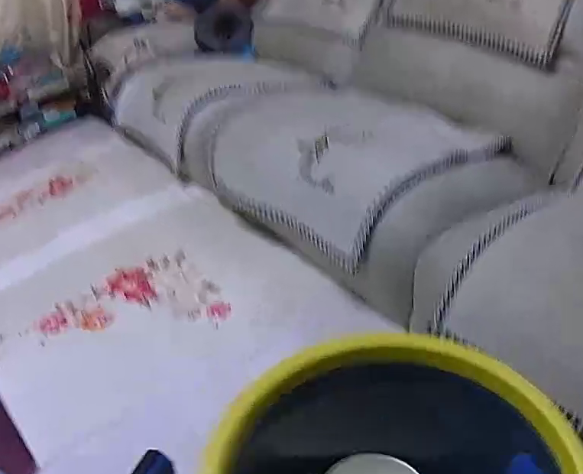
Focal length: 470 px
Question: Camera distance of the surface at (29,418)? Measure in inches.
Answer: 30in

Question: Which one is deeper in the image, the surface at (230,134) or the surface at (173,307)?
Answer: the surface at (230,134)

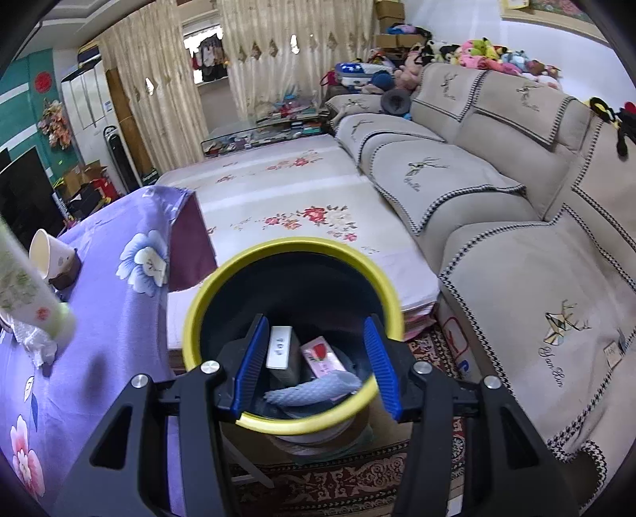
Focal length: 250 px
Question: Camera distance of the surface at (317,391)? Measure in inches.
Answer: 12in

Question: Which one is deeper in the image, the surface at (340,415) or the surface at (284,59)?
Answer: the surface at (284,59)

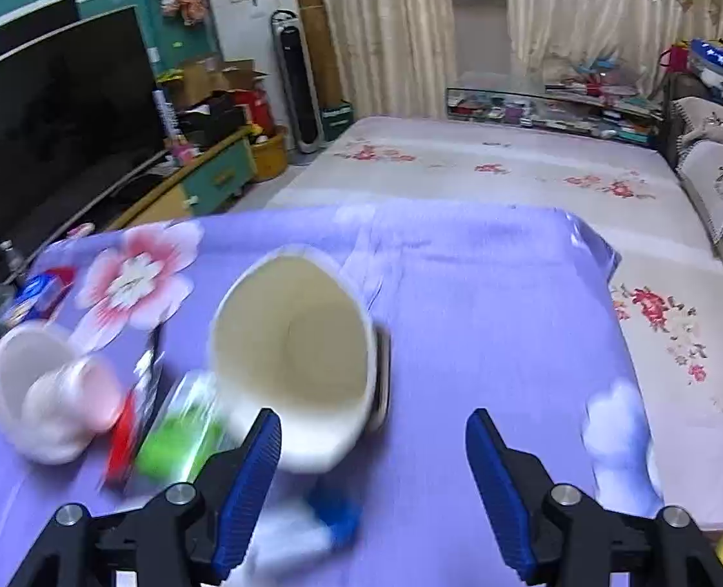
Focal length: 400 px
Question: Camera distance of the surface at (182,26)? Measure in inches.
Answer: 71in

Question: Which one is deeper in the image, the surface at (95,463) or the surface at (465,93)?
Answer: the surface at (465,93)

